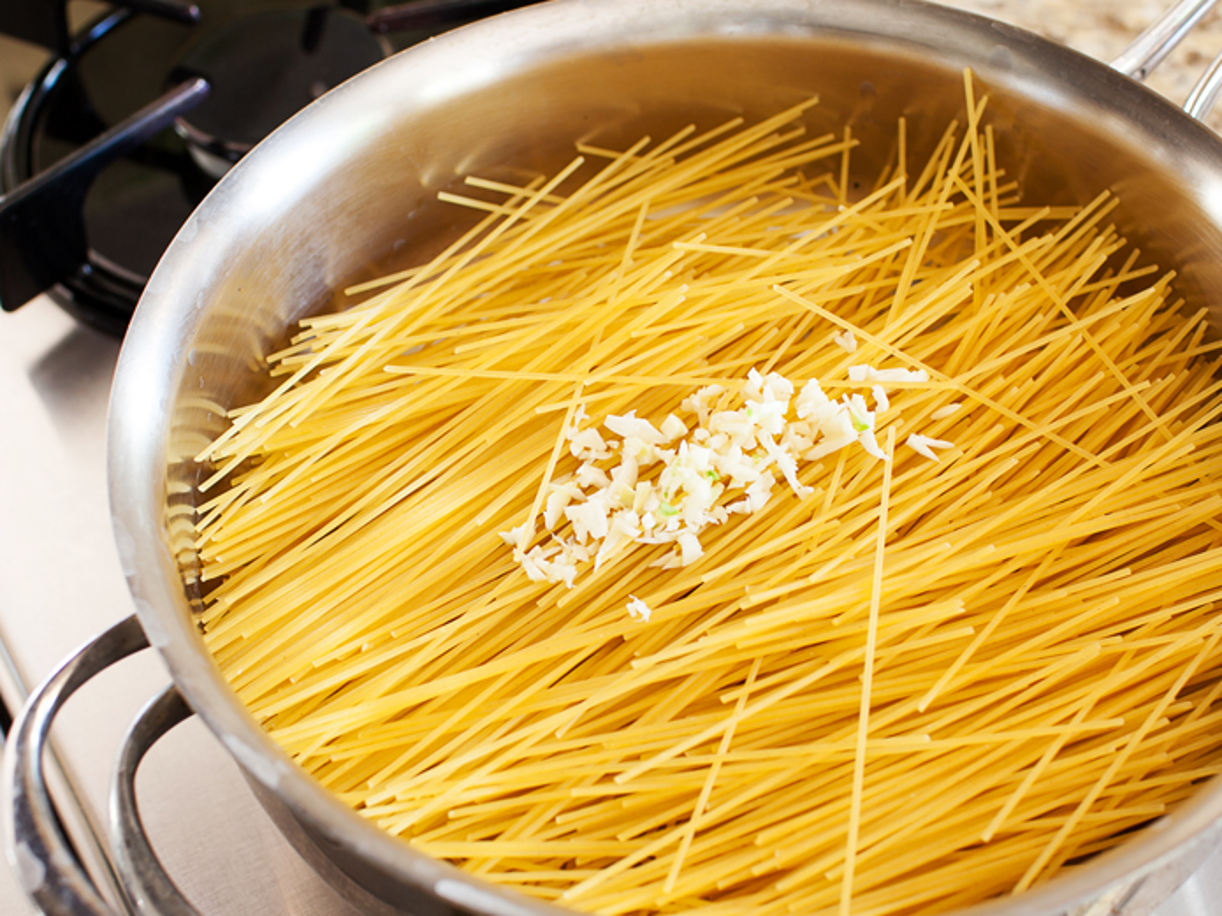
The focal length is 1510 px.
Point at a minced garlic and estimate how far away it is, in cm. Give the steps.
Position in the image: (695, 470)
Opposite edges: (509, 544), (927, 375)
Span in the image = √((927 − 509)² + (544 − 375)²) = 451 px
Real span ≈ 10.3 cm
Distance = focal length × real span / span in the image = 1510 × 10.3 / 451 = 34.5 cm
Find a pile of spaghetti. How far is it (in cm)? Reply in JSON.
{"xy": [797, 602], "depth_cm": 32.7}
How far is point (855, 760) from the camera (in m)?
0.311
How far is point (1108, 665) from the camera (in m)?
0.331
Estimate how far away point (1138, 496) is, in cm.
34.8
